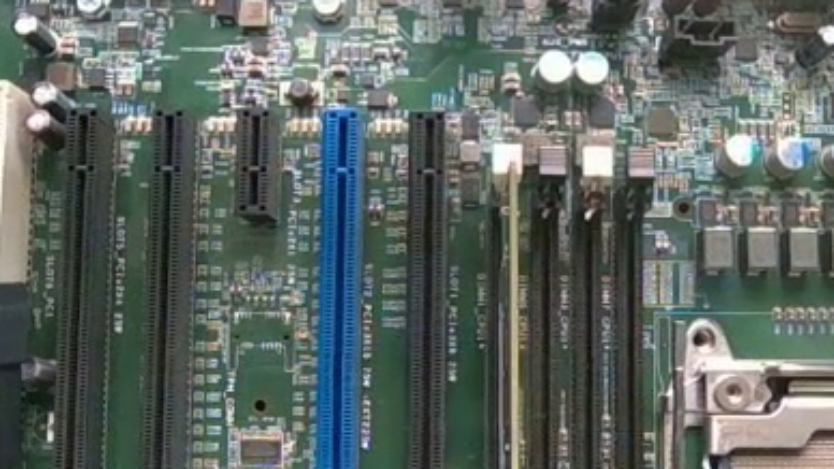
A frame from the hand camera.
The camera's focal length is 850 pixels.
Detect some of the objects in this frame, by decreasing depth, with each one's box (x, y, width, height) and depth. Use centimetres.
cylindrical capacitor: [714, 133, 45, 46], 20.4 cm
cylindrical capacitor: [13, 13, 45, 43], 19.9 cm

